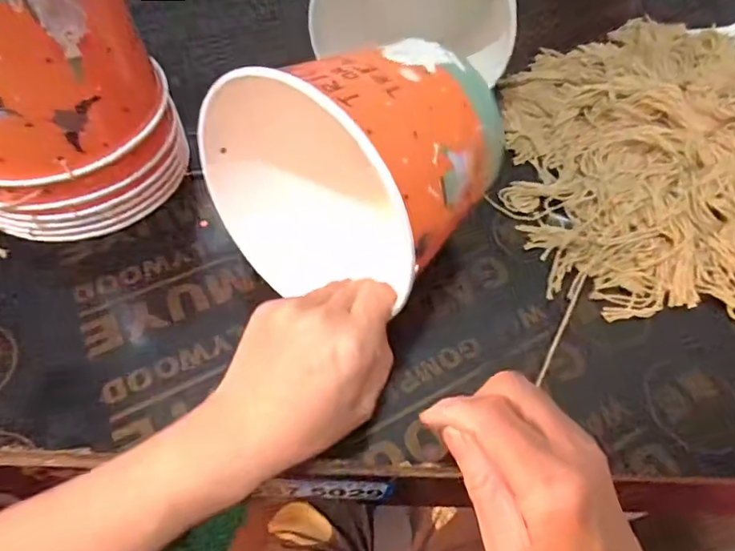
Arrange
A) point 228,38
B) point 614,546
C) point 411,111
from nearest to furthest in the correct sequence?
point 614,546, point 411,111, point 228,38

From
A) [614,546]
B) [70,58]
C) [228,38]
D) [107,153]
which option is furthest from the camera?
[228,38]

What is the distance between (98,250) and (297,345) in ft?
0.68

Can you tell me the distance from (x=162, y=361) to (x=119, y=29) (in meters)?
0.22

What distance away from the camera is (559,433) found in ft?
0.77

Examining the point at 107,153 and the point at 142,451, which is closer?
the point at 142,451

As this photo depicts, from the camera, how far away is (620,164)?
0.40 m

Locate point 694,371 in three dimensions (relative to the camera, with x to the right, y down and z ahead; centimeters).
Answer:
(22.6, 6.6, 35.5)

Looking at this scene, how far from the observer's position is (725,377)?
1.162ft

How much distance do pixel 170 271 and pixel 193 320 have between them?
4.6cm

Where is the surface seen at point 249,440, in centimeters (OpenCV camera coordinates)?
(-5.8, 8.2, 25.4)

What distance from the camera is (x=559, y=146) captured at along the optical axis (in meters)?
0.45

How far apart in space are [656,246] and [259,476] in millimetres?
321

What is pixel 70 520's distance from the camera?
0.801ft

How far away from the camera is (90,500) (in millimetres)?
248

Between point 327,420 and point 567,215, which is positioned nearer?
point 327,420

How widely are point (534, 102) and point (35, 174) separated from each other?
16.21 inches

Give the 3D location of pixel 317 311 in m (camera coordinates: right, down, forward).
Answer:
(-0.026, 0.019, 0.272)

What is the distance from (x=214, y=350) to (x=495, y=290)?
0.679 feet

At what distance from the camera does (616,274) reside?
384 millimetres

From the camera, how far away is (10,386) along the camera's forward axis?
321mm

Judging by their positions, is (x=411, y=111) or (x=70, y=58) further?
(x=70, y=58)

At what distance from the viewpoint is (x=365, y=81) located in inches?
10.47
